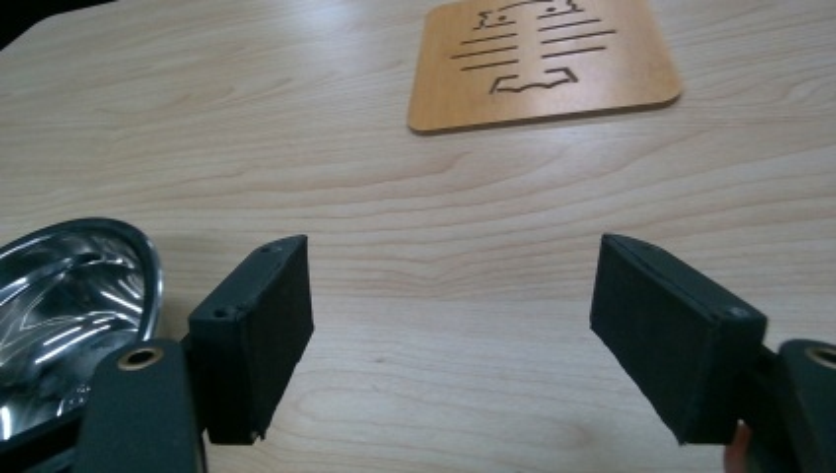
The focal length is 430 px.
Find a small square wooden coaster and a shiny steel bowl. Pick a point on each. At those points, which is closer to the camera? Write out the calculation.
Small square wooden coaster: pixel (539, 58), depth: about 24.8 cm
Shiny steel bowl: pixel (79, 269), depth: about 20.1 cm
Compare the depths: 20.1 < 24.8
Closer: shiny steel bowl
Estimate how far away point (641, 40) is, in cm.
23.5
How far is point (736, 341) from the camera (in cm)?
6.6
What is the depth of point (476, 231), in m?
0.19
